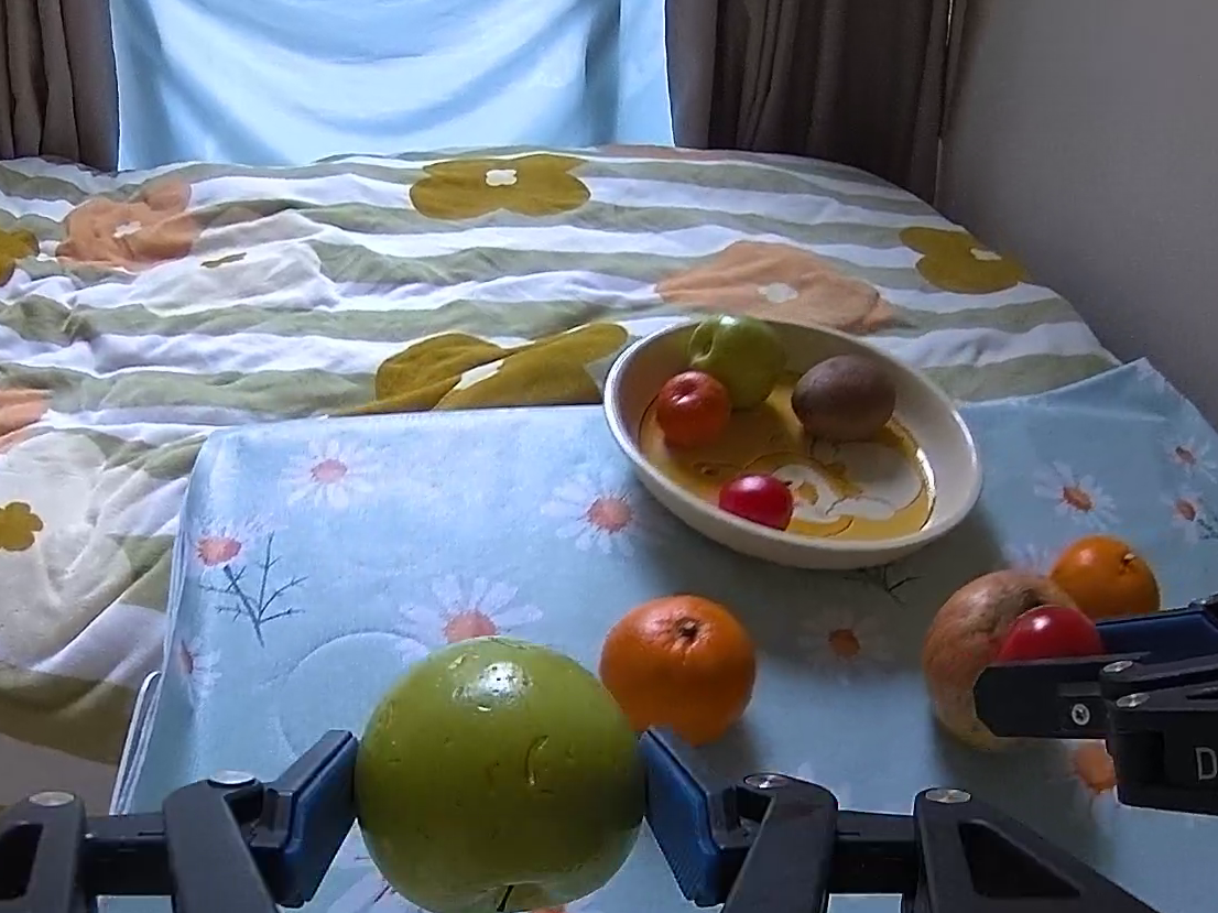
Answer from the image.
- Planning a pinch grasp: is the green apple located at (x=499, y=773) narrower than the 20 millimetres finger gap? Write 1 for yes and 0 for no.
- 0
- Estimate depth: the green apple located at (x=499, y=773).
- 121 millimetres.
